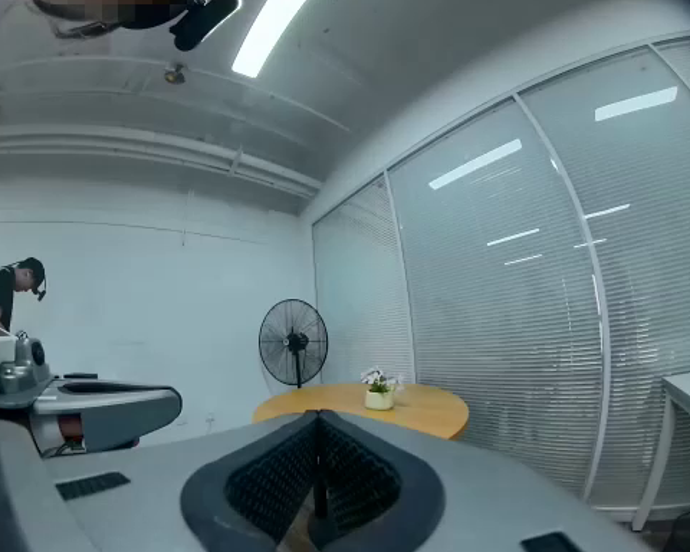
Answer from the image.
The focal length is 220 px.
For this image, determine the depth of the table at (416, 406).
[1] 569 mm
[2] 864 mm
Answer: 2
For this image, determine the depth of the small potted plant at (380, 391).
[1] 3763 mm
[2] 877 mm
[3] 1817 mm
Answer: 2
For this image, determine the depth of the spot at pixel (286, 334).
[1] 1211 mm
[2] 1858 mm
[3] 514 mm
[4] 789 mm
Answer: 2
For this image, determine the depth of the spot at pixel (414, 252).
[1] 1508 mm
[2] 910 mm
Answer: 1
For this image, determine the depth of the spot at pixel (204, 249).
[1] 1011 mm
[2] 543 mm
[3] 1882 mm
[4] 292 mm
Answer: 3
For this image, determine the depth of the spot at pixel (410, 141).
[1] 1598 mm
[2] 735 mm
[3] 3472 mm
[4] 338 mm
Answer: 1
